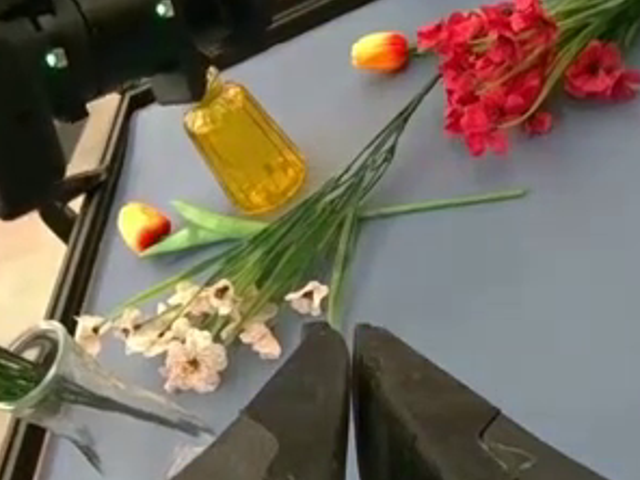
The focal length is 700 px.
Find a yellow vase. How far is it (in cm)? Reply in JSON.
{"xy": [243, 145], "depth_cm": 50.1}
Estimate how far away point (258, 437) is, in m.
0.07
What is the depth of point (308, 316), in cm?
44.4
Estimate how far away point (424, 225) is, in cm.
44.7
